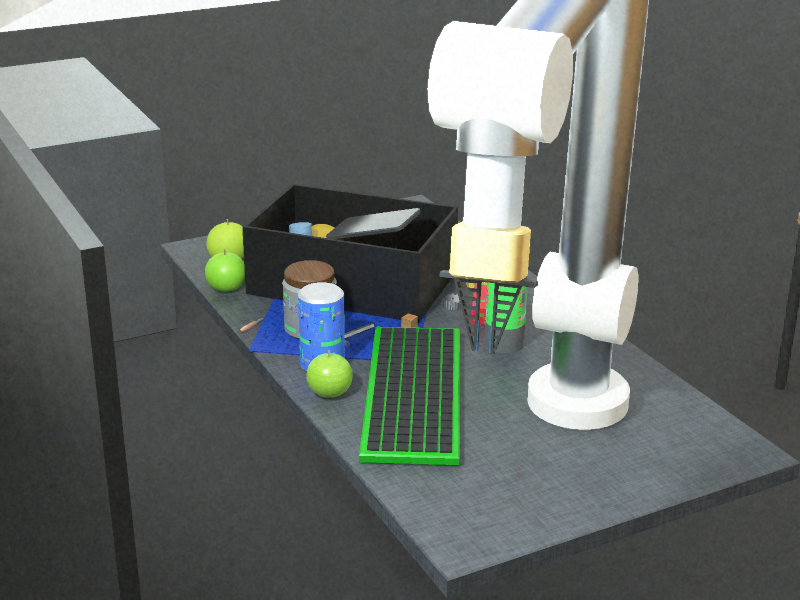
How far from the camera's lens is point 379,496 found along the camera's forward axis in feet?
5.328

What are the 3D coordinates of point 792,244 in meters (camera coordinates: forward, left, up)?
(3.941, -1.194, 0.169)

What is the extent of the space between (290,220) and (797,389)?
4.997 ft

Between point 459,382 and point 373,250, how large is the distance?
28.2 cm

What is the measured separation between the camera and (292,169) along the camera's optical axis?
4487mm

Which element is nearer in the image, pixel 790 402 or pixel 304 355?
pixel 304 355

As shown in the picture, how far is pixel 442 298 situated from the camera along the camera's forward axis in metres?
2.091

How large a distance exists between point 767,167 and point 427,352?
294.3 centimetres

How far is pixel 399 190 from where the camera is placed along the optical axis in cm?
431.8

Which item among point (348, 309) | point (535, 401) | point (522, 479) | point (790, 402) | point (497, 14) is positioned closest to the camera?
point (522, 479)

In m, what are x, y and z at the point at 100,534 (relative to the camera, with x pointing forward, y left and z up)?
(1.290, 0.298, -0.234)

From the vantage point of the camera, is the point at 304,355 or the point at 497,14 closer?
the point at 304,355

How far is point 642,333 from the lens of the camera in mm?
3421

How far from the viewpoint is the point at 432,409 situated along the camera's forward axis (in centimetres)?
177.5

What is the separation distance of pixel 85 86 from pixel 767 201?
2.205 meters

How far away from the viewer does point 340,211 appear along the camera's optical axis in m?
2.228

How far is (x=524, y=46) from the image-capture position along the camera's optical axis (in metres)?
1.247
